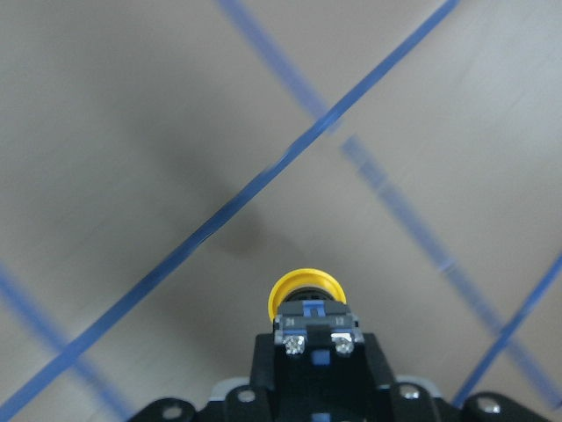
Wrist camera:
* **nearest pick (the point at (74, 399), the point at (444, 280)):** The point at (74, 399).
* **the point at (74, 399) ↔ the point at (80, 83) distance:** 21.8 centimeters.
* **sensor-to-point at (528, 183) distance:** 40.2 centimeters.
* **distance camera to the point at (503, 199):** 39.1 centimeters.
